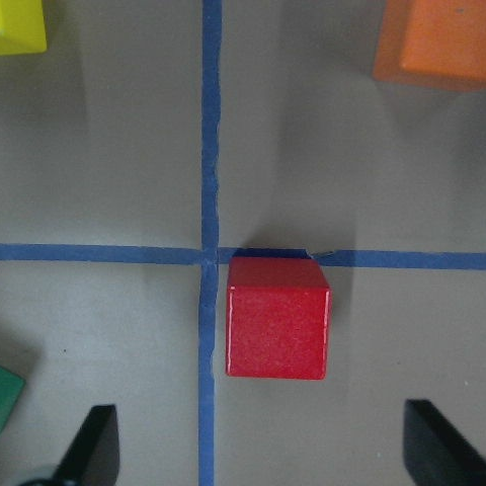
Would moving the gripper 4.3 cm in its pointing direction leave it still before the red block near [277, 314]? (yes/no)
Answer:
yes
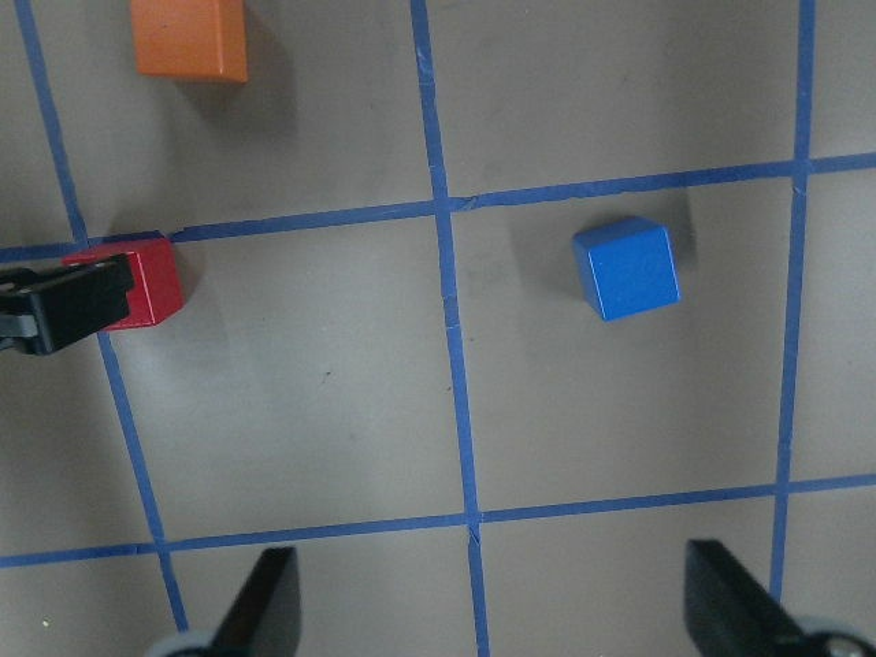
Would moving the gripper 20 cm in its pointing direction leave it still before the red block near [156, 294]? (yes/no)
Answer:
yes
